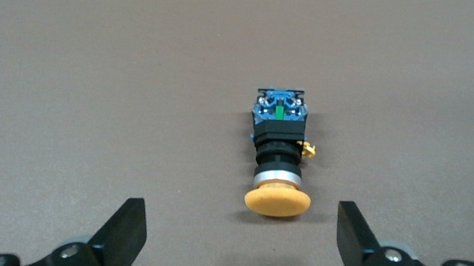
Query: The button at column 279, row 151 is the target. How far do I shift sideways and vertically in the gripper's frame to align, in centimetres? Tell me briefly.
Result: Go 2.0 centimetres to the right and 3.0 centimetres up.
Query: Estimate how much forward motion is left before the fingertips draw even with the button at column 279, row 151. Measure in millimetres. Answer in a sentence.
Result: Depth-wise, along the approach, the button at column 279, row 151 lies in front of the fingers by 39 millimetres.
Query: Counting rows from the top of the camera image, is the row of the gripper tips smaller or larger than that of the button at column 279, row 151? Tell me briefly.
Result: The row number is larger for the gripper tips.
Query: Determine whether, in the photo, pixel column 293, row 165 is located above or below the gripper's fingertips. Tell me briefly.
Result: Pixel column 293, row 165 appears above the gripper's fingertips in the photo.
